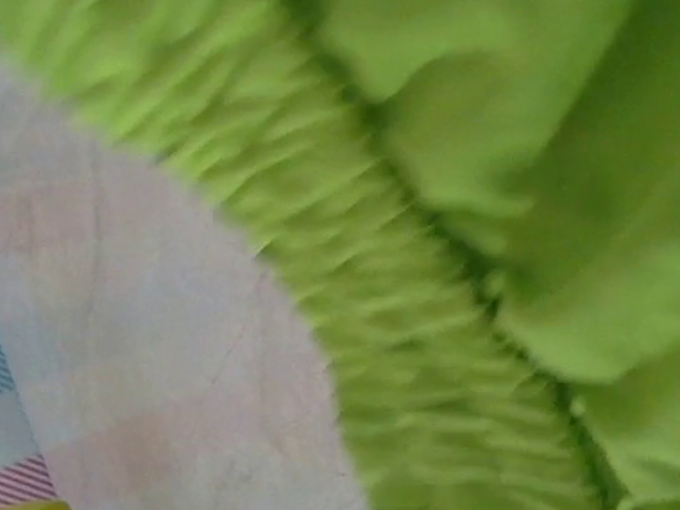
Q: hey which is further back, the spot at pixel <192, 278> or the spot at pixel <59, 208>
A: spot at pixel <59, 208>
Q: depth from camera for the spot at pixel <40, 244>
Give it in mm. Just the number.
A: 593
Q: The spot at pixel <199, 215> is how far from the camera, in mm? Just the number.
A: 346
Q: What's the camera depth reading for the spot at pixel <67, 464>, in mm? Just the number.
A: 723
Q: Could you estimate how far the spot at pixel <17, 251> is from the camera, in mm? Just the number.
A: 660
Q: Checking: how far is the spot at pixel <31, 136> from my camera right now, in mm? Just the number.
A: 535
